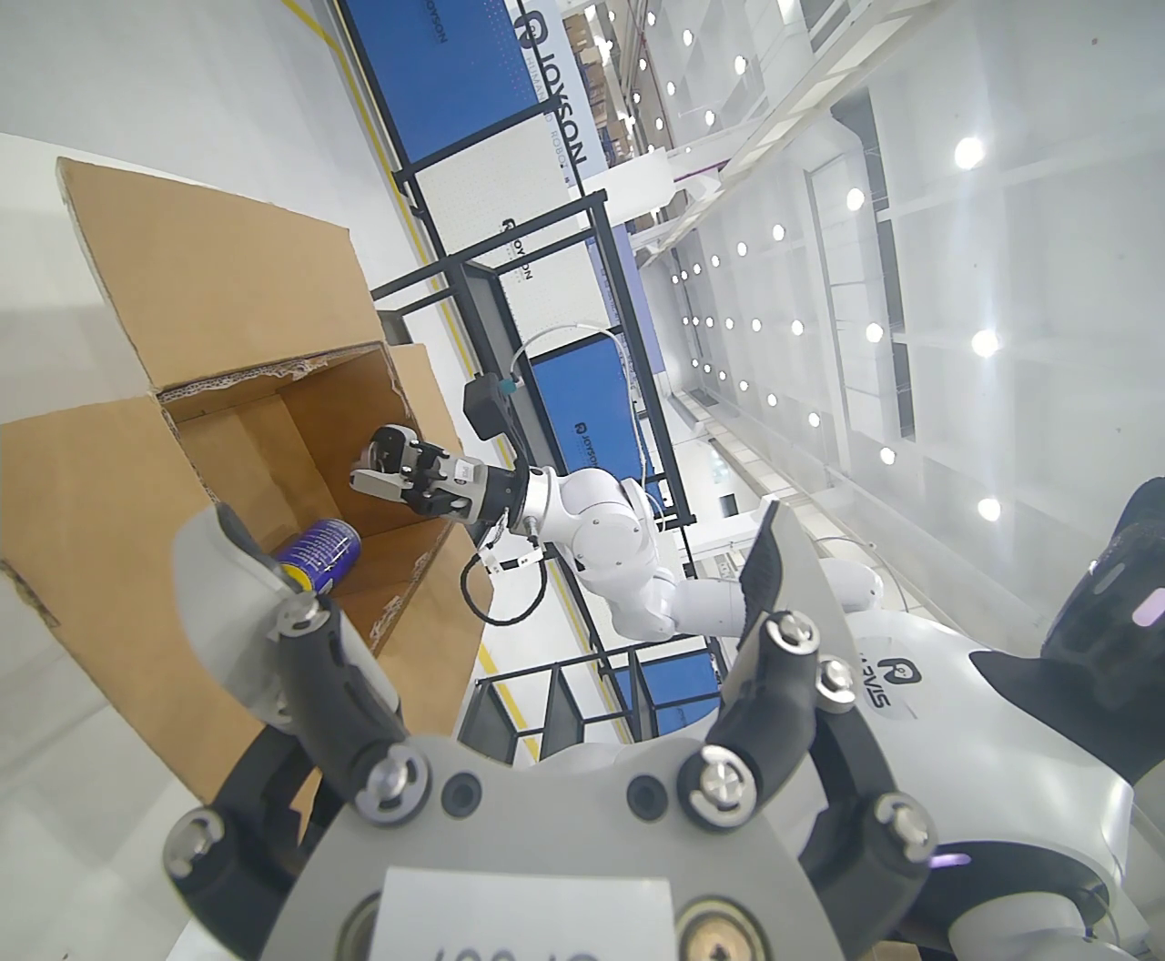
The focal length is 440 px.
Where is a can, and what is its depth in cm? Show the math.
Position in the image: (325, 551)
Edges: (303, 533), (344, 574)
Size in pixels = √((344 - 303)² + (574 - 533)²) = 58 px
Physical size ≈ 6.1 cm
Depth = focal length · physical size / size in pixels = 440 · 6.1 / 58 = 46.3 cm
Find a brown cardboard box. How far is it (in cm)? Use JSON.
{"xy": [248, 318], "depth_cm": 29.9}
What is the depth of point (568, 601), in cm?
352.4
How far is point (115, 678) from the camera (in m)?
0.153
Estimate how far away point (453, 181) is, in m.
2.748
